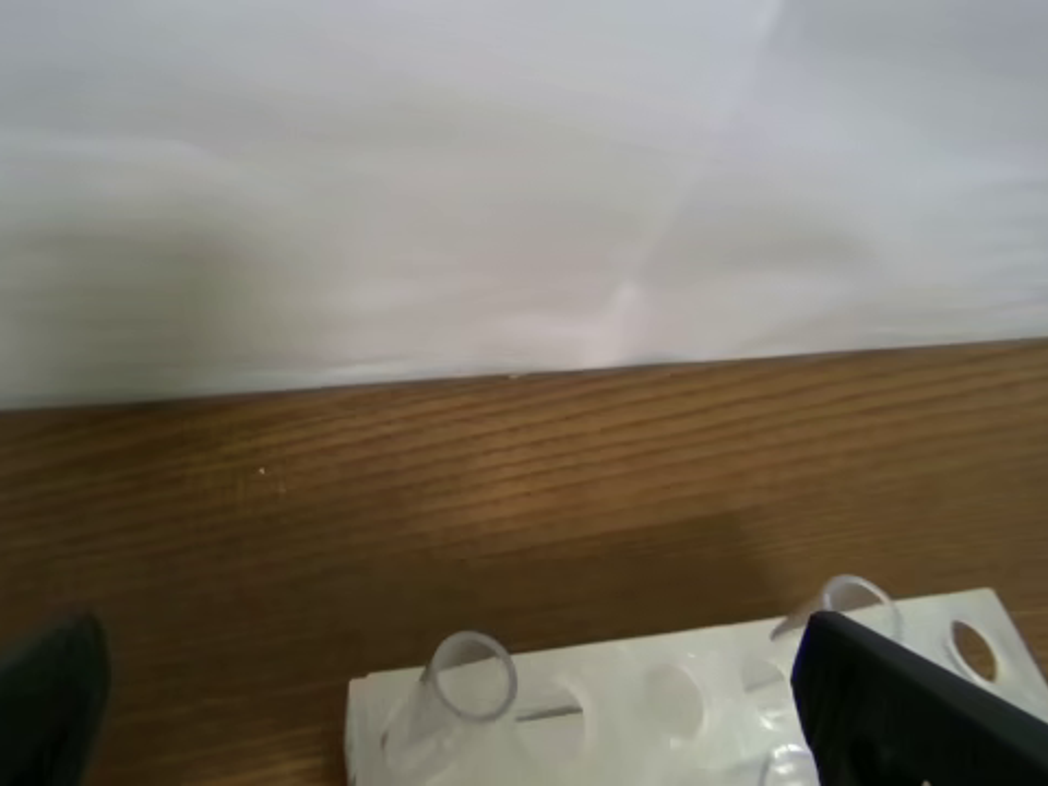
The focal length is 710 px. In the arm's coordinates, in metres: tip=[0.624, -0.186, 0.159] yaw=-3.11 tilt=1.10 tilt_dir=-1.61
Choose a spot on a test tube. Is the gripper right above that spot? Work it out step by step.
Test tube: pixel (463, 695)
Where the gripper would land: (404, 748)
Gap right in the image ≈ 0.012 m
Gap up in the image ≈ 0.012 m
Image right, in the arm's axes = (cos(yaw), sin(yaw)) = (cos(-3.11), sin(-3.11)) = (-1.000, -0.032)
Image up, in the arm's axes = (-sin(yaw), cos(yaw)) = (0.032, -1.000)
Move = gap right × image right + gap up × image up = 0.012 × (-1.000, -0.032) + 0.012 × (0.032, -1.000) = (-0.012, -0.012) m
Target = tip + move = (0.624, -0.186) + (-0.012, -0.012) = (0.612, -0.198) m
Length of the move = √((-0.012)² + (-0.012)²) = 0.017 m
Lined up (within 0.02 m)? 0.017 < 0.02, so yes
